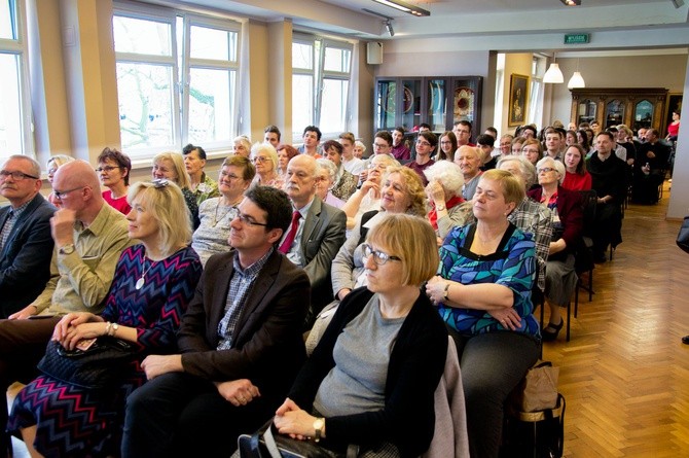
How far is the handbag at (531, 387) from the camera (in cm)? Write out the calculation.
Edge pixels: (537, 363), (536, 412)
Real span ≈ 20.7 cm
Apparent span = √((537 - 536)² + (412 - 363)²) = 49 px
Focal length ≈ 560 px
Depth = focal length · real span / apparent span = 560 · 20.7 / 49 = 236.6 cm
